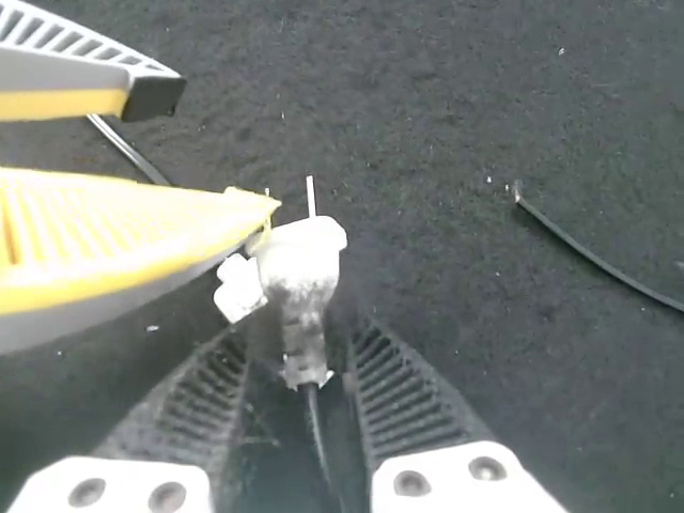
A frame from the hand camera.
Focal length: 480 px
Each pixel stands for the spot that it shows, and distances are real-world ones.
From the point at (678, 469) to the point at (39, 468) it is 23.0 cm.
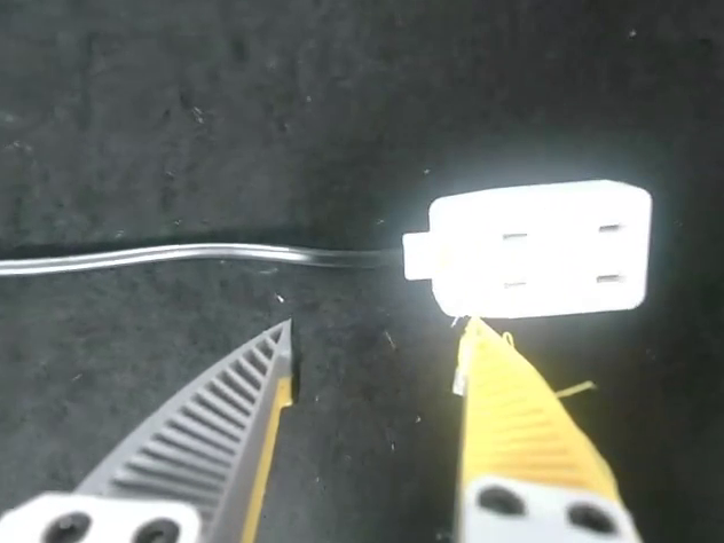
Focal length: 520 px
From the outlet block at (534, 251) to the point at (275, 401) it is 7.0 cm.
